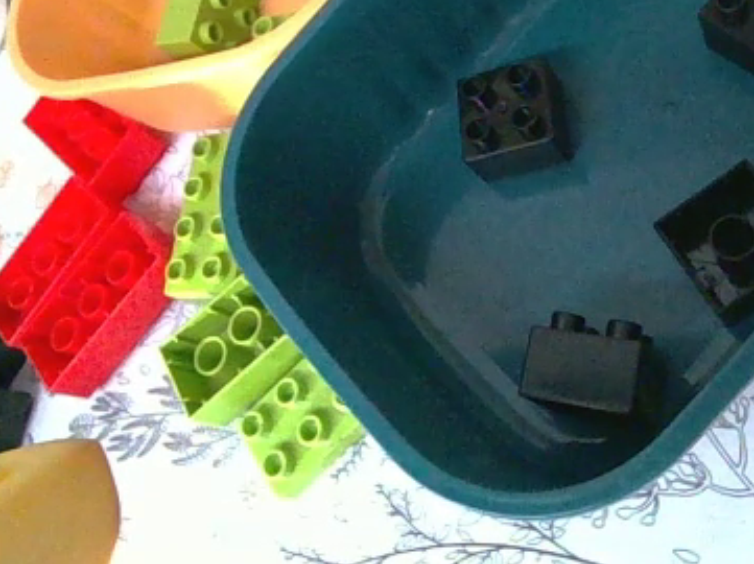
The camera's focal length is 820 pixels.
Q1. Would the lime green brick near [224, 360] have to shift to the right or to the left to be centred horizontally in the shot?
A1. right

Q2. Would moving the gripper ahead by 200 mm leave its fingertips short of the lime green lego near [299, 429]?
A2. No.

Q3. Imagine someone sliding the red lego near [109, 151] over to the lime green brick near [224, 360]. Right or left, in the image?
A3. right

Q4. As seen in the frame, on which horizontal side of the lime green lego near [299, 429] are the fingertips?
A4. right

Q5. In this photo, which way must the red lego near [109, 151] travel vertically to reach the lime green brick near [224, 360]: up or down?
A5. down

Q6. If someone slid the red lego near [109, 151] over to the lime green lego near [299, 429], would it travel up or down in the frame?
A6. down

